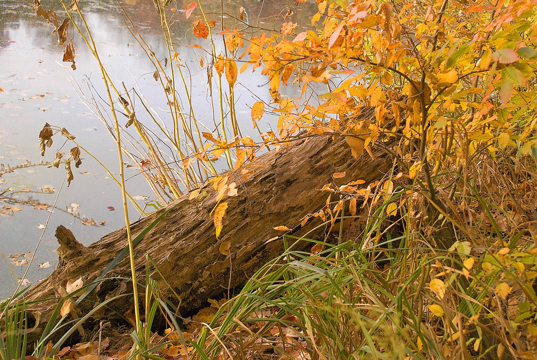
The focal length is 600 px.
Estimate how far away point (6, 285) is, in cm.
272.6
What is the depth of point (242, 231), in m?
2.320
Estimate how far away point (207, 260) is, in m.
2.295
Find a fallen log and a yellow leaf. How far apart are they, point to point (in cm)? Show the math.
Fallen log: pixel (197, 235), depth ≈ 229.8 cm
Yellow leaf: pixel (219, 216), depth ≈ 165.2 cm
Difference across the image ≈ 18.1 cm
Depth difference = 229.8 − 165.2 = 64.6 cm
Total distance = √(difference across the image² + depth difference²) = √(18.1² + 64.6²) = 67.1 cm
